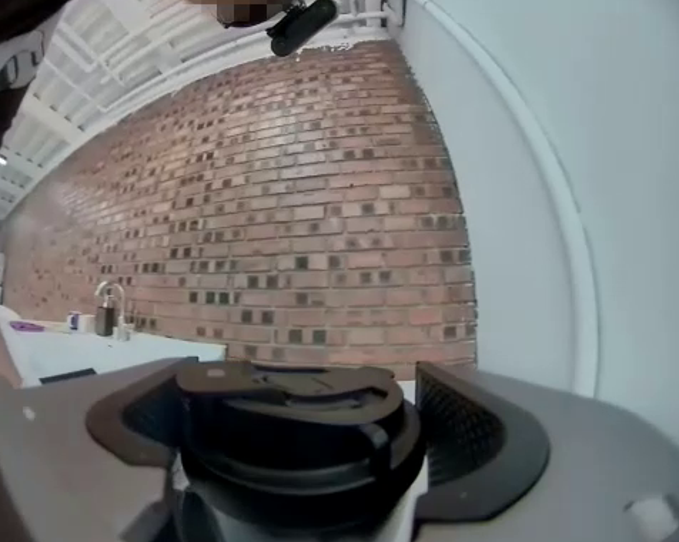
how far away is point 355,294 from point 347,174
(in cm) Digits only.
43.1
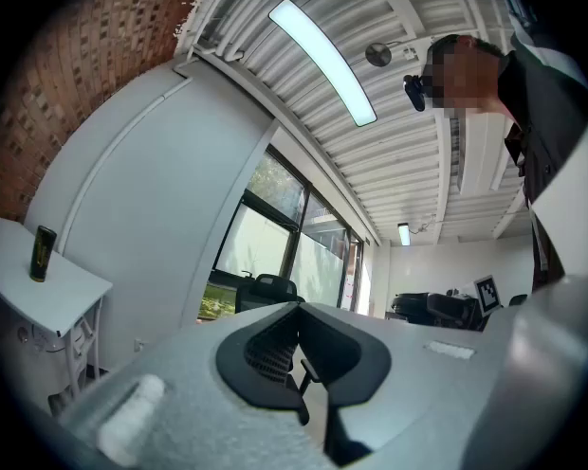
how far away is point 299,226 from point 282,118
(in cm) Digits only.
134.8
